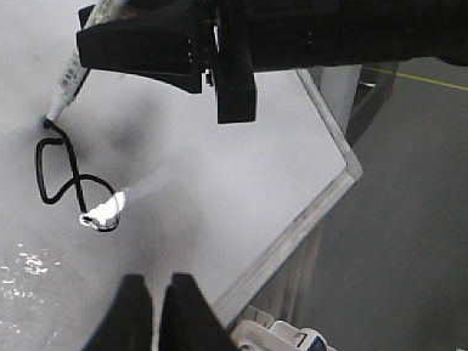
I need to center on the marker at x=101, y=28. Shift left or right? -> left
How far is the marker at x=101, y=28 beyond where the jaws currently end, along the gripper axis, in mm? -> 229
